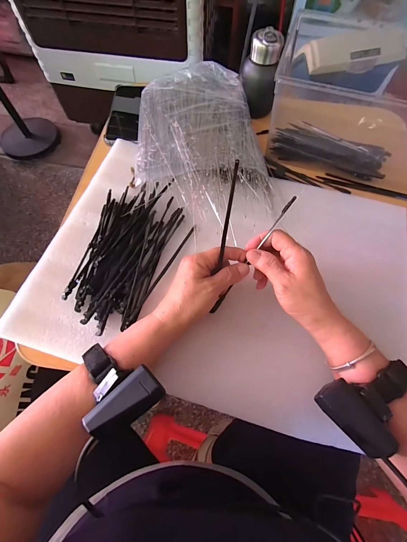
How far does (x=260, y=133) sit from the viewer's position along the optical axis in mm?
503

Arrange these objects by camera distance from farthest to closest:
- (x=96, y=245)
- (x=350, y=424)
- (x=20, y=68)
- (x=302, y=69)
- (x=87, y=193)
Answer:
(x=20, y=68)
(x=302, y=69)
(x=87, y=193)
(x=96, y=245)
(x=350, y=424)

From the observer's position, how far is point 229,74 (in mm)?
475

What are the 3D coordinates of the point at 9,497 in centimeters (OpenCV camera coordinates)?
(-16.2, 18.9, 22.2)

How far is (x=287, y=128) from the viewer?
1.656 ft

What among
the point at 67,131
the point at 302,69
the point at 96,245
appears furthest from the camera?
the point at 67,131

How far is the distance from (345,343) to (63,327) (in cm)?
33.9

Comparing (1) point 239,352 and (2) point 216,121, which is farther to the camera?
(2) point 216,121

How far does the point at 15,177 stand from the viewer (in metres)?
1.359

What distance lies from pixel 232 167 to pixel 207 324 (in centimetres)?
24.5

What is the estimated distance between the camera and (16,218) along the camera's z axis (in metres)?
1.302

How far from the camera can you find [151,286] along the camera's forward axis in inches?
14.59

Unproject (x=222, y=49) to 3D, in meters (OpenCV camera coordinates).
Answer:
(0.098, -1.154, 1.384)

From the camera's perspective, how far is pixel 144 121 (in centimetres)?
46.6

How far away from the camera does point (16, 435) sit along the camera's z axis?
0.245 meters

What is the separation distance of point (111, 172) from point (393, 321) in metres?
0.488

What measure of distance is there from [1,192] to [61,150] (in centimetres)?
37.9

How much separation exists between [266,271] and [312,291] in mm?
54

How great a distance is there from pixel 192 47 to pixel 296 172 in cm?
83.9

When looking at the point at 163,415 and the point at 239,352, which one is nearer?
the point at 239,352

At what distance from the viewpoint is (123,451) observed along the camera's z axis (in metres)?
0.501

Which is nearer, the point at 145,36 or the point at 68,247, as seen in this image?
the point at 68,247

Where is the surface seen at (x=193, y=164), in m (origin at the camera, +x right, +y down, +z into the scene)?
(-0.016, -0.168, 0.420)
